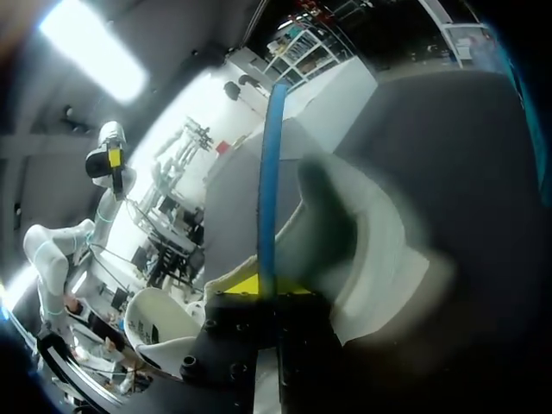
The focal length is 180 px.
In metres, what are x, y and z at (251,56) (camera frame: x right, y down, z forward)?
(-0.543, -4.387, 3.864)

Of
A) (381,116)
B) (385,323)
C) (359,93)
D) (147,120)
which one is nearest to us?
(385,323)

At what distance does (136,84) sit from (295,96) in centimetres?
486.8

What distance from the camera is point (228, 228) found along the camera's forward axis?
505mm

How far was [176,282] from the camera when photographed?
2504 millimetres

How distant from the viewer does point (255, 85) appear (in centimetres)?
407.0

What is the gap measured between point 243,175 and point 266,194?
67.5 cm

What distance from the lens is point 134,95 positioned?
9.617 feet

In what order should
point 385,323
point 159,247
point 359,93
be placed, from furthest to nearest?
point 159,247 → point 359,93 → point 385,323

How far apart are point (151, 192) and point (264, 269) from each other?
6.166ft

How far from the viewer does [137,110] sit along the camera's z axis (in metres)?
3.280

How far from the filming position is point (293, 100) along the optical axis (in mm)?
417

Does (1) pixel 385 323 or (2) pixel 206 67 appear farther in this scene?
(2) pixel 206 67

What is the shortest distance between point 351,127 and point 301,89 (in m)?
0.272

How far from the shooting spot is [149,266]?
1.626 meters

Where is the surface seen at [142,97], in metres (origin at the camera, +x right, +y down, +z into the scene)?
(-3.302, -2.876, 3.184)

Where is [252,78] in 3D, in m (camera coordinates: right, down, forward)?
(-0.486, -3.506, 3.994)

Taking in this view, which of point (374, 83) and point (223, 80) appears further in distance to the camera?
point (223, 80)

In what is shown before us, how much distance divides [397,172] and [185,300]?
307.3 centimetres

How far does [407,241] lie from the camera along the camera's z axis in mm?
128

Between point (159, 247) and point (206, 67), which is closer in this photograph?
point (159, 247)

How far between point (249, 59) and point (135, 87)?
3196 mm

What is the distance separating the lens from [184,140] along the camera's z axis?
82.90 inches
